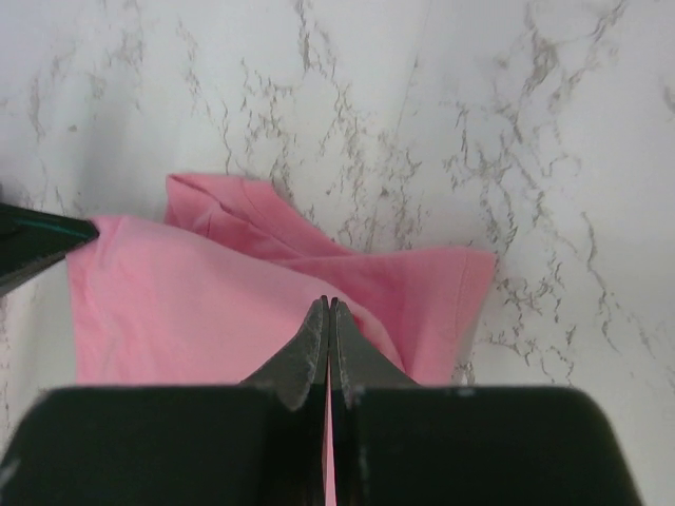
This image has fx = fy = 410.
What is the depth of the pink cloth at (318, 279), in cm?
25.2
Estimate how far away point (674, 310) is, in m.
0.193
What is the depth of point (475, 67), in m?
0.239
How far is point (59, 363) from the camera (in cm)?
33.7
